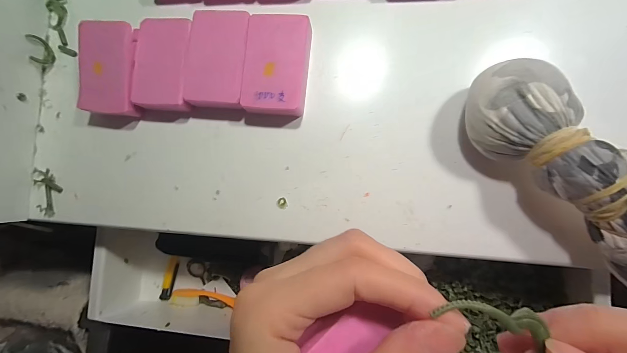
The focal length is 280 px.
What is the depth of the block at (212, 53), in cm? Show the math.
Edge pixels: (220, 10), (211, 106)
True span: about 7.5 cm
Apparent span = sqrt((220 - 211)^2 + (106 - 10)^2) = 96 px
Depth = focal length * true span / apparent span = 280 * 7.5 / 96 = 21.9 cm
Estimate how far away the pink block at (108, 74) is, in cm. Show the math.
Edge pixels: (110, 21), (108, 114)
True span: about 7.4 cm
Apparent span = sqrt((110 - 108)^2 + (114 - 21)^2) = 93 px
Depth = focal length * true span / apparent span = 280 * 7.4 / 93 = 22.3 cm
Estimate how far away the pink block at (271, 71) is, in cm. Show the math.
Edge pixels: (282, 14), (271, 114)
True span: about 7.5 cm
Apparent span = sqrt((282 - 271)^2 + (114 - 14)^2) = 101 px
Depth = focal length * true span / apparent span = 280 * 7.5 / 101 = 20.8 cm
